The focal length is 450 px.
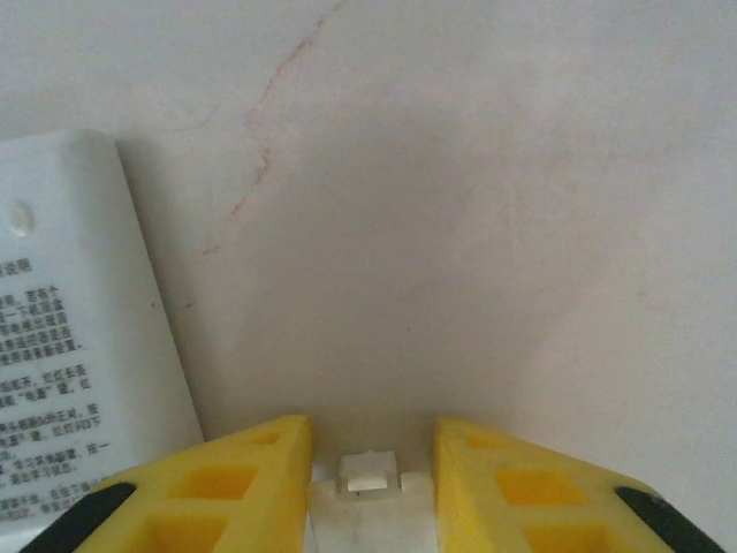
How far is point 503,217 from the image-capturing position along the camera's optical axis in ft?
0.27

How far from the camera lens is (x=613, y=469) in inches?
3.68

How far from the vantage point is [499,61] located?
0.252 feet

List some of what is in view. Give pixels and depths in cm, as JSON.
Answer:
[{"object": "small white battery cover", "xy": [369, 490], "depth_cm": 8.7}, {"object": "remote", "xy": [69, 347], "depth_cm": 7.2}]

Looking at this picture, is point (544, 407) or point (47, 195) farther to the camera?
point (544, 407)

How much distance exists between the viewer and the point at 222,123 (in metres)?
0.08

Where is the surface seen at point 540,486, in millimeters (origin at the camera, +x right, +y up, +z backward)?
(28, -33, -71)

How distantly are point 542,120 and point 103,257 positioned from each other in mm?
77

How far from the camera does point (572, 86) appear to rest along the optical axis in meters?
0.08

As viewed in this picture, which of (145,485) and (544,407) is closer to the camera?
(145,485)

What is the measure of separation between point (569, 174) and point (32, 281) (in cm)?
9.1

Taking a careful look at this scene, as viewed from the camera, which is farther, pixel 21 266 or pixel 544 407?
pixel 544 407

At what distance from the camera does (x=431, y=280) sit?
8.6 centimetres

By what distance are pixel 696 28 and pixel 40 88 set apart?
0.11m

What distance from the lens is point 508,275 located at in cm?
8.5

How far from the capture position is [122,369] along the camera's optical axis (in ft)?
0.25

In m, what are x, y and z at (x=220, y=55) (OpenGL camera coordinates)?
(-0.025, 0.038, -0.078)

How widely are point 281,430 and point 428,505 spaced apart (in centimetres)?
3.3
